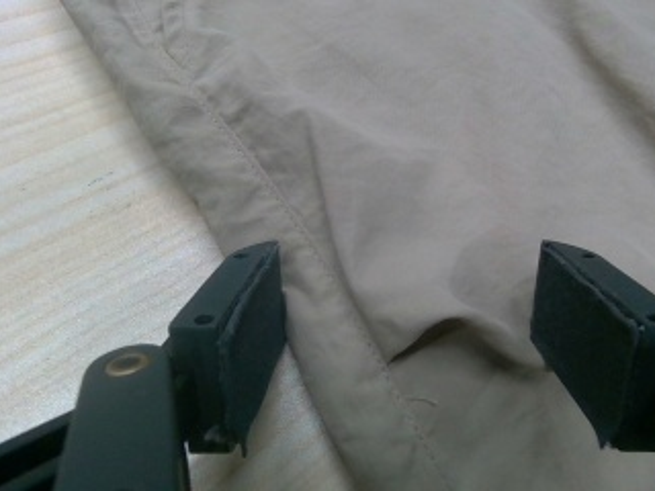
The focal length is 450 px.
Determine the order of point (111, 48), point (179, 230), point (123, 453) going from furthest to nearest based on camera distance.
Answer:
point (111, 48) → point (179, 230) → point (123, 453)

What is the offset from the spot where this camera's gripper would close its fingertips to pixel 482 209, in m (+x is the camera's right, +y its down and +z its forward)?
(0.022, -0.017, 0.005)

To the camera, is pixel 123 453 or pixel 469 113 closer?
pixel 123 453

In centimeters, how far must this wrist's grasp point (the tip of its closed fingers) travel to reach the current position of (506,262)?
2.5

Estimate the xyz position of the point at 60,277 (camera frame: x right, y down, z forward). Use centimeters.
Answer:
(-6.4, 0.8, 11.3)

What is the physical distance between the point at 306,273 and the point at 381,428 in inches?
1.44

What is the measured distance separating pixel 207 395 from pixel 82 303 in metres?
0.059

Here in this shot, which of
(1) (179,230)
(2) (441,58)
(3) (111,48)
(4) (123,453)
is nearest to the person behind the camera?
(4) (123,453)

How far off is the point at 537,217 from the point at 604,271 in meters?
0.047

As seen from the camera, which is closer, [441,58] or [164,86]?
[164,86]

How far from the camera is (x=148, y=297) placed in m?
0.112

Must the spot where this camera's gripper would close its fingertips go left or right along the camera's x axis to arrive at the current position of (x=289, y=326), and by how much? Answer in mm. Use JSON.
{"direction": "left", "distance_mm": 28}

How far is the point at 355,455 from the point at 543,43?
163 millimetres

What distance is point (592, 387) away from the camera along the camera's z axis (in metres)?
0.070

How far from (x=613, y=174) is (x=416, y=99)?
2.71 inches

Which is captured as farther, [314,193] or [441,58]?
[441,58]

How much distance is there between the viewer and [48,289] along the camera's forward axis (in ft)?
0.365

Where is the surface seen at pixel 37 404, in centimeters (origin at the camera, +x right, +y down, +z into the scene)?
(-6.2, 3.4, 10.1)

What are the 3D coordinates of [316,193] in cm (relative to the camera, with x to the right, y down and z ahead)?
(-0.3, -1.3, 11.2)

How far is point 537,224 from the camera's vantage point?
4.62 inches

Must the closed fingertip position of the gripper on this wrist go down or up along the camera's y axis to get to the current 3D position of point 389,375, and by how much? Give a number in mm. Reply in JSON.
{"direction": "down", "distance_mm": 20}

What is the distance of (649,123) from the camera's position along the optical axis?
15.0cm

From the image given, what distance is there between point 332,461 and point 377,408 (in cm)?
1.3

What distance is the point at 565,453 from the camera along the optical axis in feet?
0.283

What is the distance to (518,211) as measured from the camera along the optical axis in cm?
11.9

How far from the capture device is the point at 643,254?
116 millimetres

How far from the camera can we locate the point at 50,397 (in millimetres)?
102
